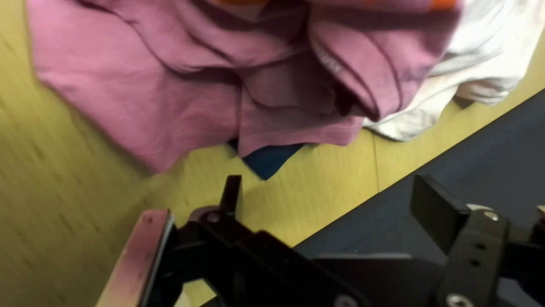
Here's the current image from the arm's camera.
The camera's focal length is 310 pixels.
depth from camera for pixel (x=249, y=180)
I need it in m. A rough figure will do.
Roughly 0.27 metres from the viewpoint.
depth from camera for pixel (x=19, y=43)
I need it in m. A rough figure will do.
Roughly 0.16 metres from the viewpoint.
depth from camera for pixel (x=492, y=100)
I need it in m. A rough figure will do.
Roughly 0.33 metres from the viewpoint.
